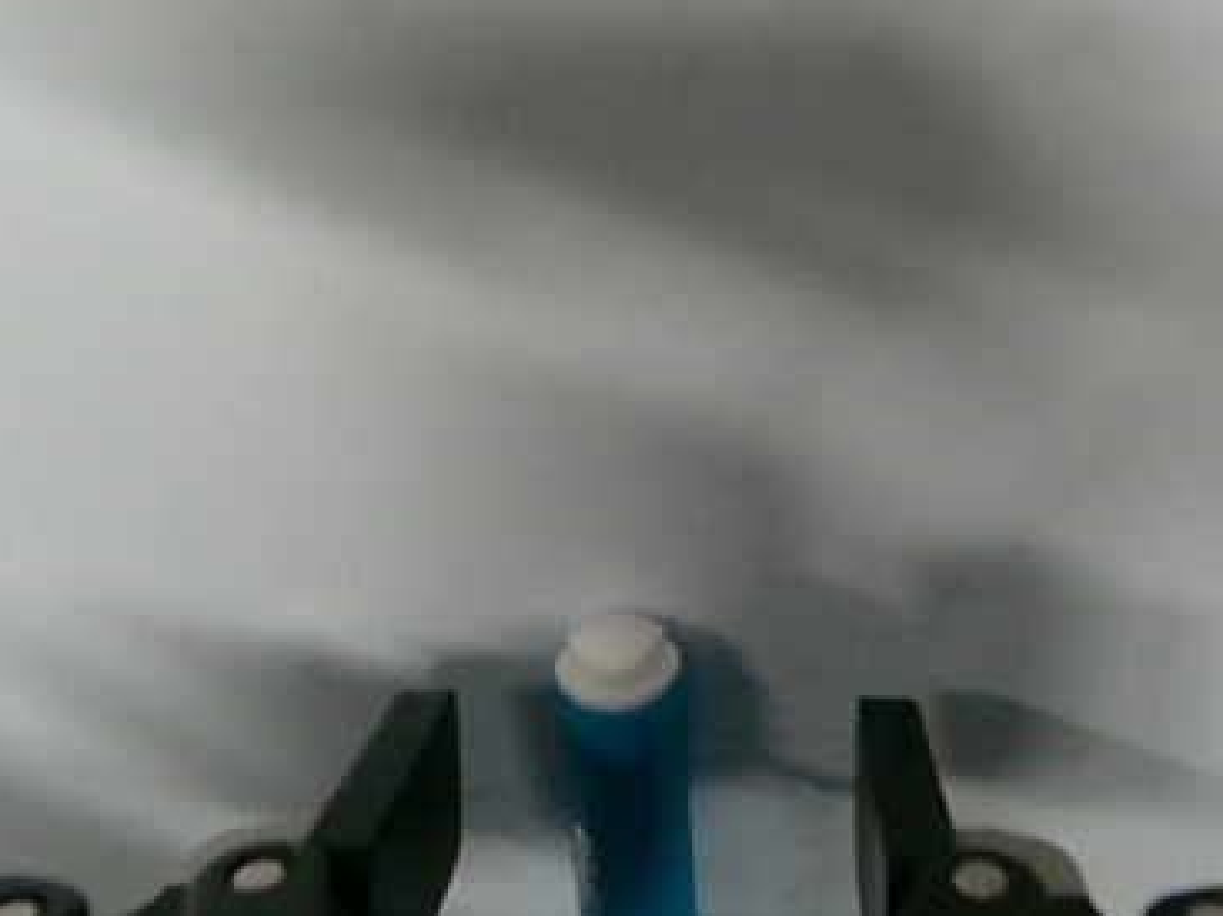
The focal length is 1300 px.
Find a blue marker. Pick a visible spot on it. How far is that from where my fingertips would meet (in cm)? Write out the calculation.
Where the fingertips would meet: pixel (664, 771), depth ≈ 16.4 cm
Blue marker: pixel (629, 834), depth ≈ 15.8 cm
Forward = object depth - fingertip depth = 15.8 - 16.4 = -0.6 cm
Right of the fingertips ≈ -0.4 cm
Down from the fingertips ≈ 0.6 cm
Total distance = √(forward² + right² + down²) = √((-0.6)² + (-0.4)² + 0.6²) = 0.9 cm
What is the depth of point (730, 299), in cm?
15.2
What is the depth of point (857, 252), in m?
0.15
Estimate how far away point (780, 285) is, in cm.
15.1
